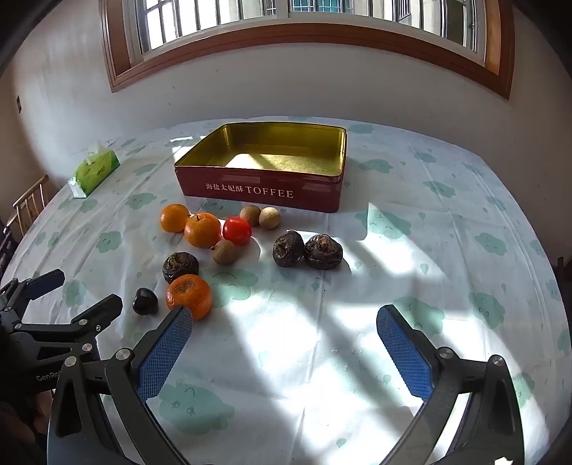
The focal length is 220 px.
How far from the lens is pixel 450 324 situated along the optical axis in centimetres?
15.7

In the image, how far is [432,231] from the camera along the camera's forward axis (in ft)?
0.773

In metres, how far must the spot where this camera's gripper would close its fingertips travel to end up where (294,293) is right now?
0.068

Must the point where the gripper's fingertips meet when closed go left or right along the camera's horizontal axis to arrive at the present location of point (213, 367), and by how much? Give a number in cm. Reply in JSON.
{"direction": "left", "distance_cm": 6.0}

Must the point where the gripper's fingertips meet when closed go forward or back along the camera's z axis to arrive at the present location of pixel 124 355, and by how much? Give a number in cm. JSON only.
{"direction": "back", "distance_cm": 6.9}

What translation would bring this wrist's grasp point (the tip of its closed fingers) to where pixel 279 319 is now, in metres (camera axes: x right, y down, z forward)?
(-0.006, 0.029, 0.051)

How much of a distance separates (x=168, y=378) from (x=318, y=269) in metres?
0.174

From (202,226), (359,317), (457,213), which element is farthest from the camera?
(457,213)

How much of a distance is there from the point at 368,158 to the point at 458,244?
22.0cm

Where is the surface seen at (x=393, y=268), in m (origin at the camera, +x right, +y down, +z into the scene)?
(0.112, 0.026, 0.206)

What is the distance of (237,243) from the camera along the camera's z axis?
227 mm

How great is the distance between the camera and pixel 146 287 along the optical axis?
0.185 meters

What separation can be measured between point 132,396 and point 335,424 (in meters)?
0.142

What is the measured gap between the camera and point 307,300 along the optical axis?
0.190 meters

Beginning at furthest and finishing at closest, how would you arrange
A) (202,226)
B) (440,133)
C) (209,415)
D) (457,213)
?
(440,133), (457,213), (202,226), (209,415)

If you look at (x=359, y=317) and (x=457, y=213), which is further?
(x=457, y=213)

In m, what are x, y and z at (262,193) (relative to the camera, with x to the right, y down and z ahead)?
(-0.028, -0.060, 0.266)

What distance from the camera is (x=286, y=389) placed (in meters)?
0.140

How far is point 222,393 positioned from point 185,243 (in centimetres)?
17.2

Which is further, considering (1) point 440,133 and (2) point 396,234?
(1) point 440,133

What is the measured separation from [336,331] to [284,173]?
17.0 centimetres

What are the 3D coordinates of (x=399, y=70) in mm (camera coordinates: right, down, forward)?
(329, -496, 421)

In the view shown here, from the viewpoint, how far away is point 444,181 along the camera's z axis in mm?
312

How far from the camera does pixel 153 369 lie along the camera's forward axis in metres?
0.064

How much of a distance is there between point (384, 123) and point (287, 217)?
0.548 metres

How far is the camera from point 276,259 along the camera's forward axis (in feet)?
0.677

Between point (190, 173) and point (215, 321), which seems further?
point (190, 173)
